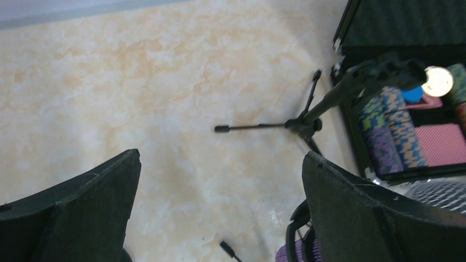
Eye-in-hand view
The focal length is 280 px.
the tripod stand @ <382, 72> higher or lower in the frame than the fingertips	higher
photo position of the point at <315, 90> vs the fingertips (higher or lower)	higher
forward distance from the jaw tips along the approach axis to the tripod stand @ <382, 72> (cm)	12.5
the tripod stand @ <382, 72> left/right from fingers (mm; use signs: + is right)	+154
